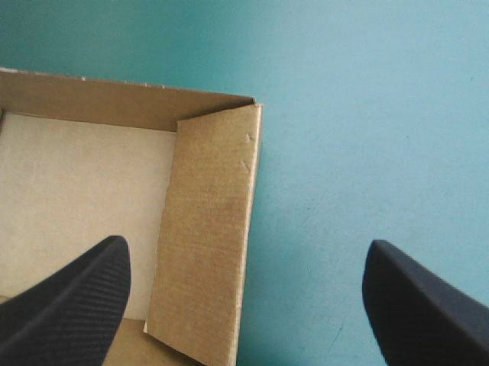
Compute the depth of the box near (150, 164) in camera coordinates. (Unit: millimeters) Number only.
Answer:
365
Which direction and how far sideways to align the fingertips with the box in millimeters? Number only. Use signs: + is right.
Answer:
-93
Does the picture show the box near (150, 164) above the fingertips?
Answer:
yes
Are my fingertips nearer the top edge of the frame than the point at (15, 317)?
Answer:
yes
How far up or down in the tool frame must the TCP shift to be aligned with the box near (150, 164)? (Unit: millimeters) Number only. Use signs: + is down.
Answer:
55
